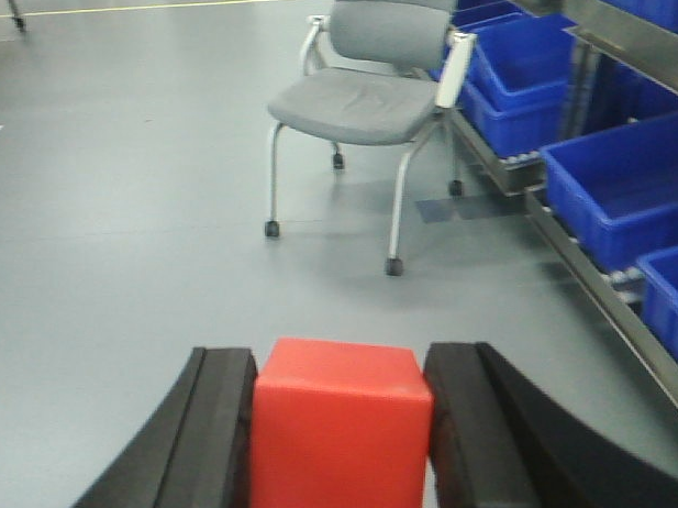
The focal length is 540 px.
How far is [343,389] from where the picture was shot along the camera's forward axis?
0.100 metres

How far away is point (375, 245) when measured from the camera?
5.555 feet

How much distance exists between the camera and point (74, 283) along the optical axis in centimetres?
161.2

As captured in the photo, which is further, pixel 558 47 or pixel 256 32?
pixel 256 32

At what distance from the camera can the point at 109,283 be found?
1.607 m

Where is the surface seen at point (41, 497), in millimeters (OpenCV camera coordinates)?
(-605, 495, 1128)

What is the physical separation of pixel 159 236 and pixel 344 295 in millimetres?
662

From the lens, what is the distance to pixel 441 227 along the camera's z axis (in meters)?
1.752

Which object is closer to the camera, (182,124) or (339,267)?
(339,267)

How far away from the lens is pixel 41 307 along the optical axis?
1543 millimetres

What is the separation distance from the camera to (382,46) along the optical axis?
1.675m

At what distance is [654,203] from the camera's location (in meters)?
1.340

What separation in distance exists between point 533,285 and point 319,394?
153.7 centimetres

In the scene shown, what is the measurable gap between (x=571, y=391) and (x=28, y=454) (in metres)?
1.218

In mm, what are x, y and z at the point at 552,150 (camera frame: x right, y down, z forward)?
(535, -262, 1364)

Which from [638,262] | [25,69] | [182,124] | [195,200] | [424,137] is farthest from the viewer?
[25,69]

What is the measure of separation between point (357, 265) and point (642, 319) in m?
0.751

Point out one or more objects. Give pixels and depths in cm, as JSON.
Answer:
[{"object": "shelf", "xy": [602, 282], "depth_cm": 123.6}, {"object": "plain red block", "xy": [340, 424], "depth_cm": 10.2}, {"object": "chair", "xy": [367, 99], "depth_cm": 154.5}]
